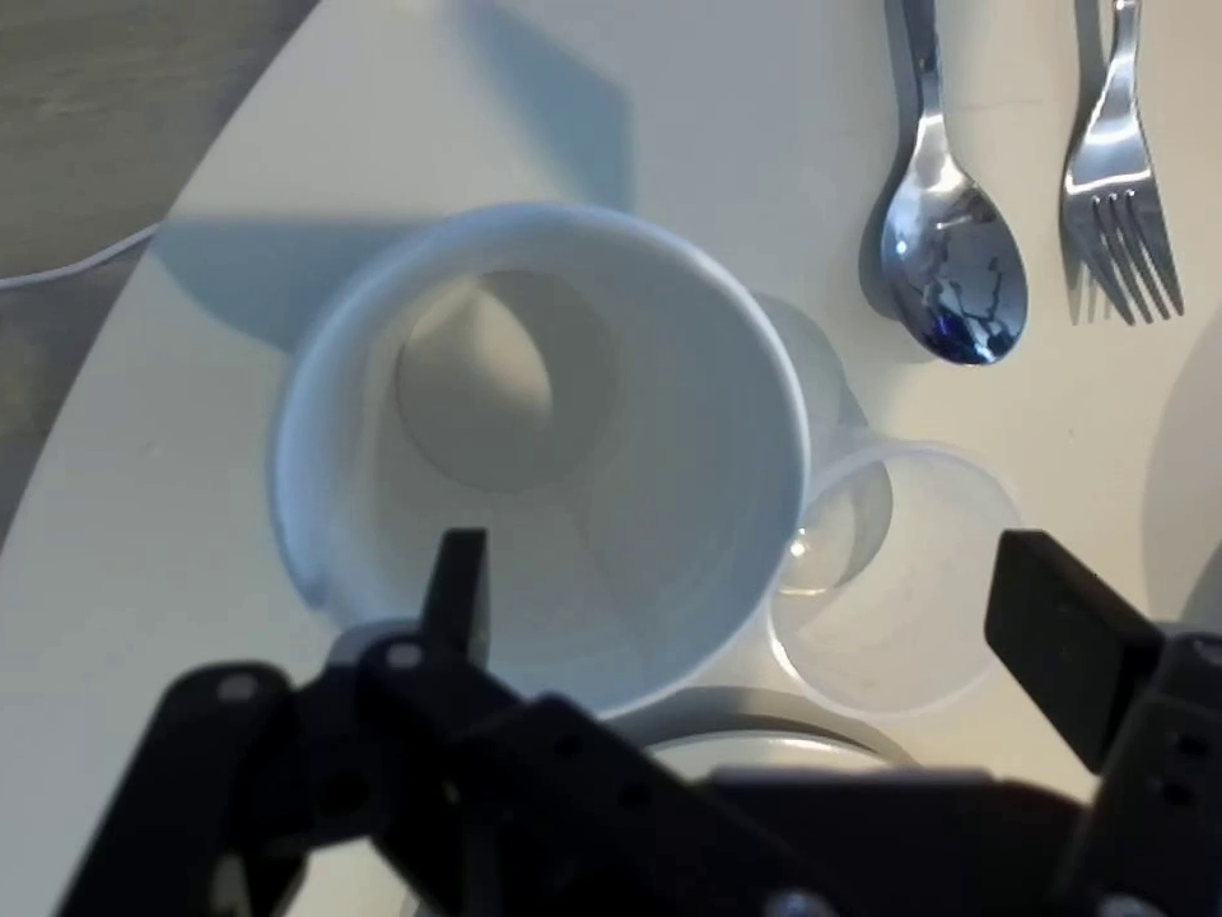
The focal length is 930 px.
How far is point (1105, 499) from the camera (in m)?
0.299
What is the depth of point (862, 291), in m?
0.273
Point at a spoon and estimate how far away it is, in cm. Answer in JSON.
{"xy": [955, 260], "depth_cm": 25.3}
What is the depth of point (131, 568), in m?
0.270
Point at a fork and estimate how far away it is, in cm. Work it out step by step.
Position in the image: (1119, 177)
Endpoints: (1066, 171), (1151, 158)
Apparent size = sqrt((1151 - 1066)**2 + (171 - 158)**2) = 86 px
Real size ~ 2.4 cm
Depth = focal length * real size / apparent size = 930 * 2.4 / 86 = 26.0 cm
